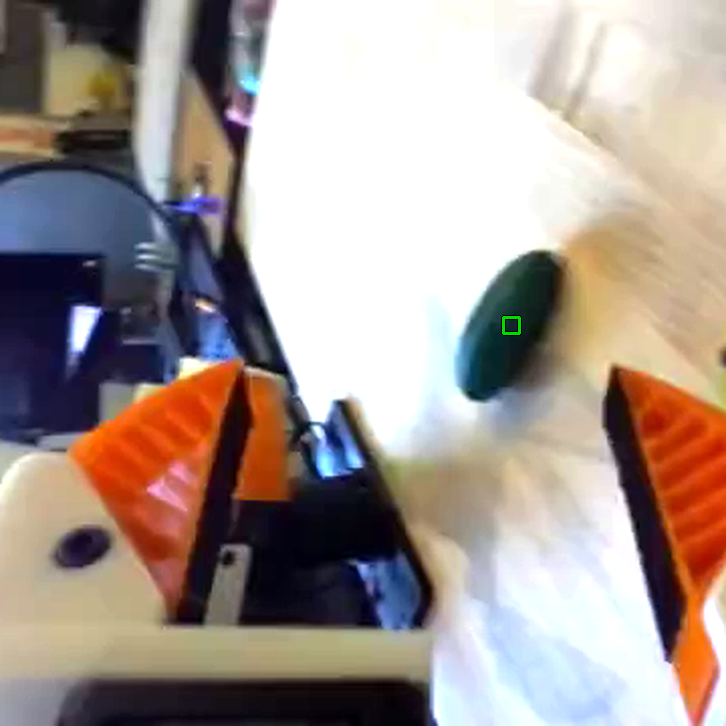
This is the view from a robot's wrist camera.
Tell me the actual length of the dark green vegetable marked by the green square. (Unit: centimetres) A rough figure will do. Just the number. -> 9
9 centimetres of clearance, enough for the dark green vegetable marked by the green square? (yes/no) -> yes
